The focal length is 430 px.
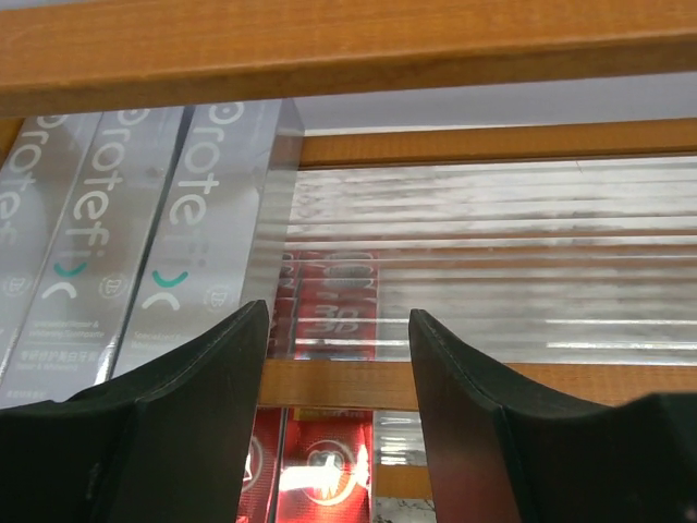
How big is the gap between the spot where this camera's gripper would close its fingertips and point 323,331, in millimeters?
145

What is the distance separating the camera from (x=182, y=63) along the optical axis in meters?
0.074

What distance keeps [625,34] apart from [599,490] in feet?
0.211

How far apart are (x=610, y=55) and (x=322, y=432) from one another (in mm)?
245

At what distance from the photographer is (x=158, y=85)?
0.251 ft

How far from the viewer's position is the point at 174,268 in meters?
0.169

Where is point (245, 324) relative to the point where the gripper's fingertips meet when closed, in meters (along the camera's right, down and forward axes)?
(-0.026, -0.001, -0.020)

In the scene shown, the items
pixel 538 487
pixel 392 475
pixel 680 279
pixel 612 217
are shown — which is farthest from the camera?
pixel 612 217

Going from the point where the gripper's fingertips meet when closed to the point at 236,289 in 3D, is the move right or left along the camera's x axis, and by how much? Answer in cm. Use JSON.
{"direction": "left", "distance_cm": 3.7}

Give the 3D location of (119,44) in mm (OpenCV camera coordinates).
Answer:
(-43, -41, 78)

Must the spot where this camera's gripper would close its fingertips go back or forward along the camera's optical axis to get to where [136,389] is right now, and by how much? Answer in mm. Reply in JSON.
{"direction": "back", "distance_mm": 68}

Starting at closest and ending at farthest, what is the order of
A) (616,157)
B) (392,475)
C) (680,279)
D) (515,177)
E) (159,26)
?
1. (159,26)
2. (616,157)
3. (392,475)
4. (680,279)
5. (515,177)

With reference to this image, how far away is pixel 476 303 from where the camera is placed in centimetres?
34.6

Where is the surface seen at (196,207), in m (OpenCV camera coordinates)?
(-0.065, -0.025, 0.178)

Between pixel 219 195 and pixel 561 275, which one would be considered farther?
pixel 561 275

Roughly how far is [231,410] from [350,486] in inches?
6.44

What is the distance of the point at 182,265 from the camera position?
16.9 cm

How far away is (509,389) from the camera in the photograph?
0.078m

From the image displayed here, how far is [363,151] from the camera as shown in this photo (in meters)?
0.228

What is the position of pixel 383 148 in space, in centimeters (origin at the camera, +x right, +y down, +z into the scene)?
(1.7, -6.3, 22.7)

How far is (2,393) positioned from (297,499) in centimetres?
16.1

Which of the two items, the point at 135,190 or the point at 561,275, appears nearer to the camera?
the point at 135,190

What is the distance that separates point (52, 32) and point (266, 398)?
0.472 ft

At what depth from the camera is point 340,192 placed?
1.355 ft

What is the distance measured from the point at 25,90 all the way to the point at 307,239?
309 millimetres

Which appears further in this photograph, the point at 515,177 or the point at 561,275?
the point at 515,177

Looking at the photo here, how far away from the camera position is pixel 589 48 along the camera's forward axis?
0.215ft
